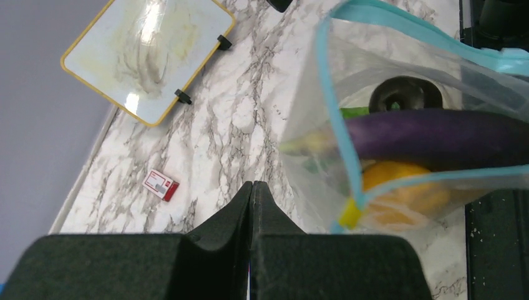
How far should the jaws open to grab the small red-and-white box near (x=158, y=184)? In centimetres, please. Somewhere near 3.6 centimetres.
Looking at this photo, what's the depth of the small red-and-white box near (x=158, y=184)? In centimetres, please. About 48.6 centimetres.
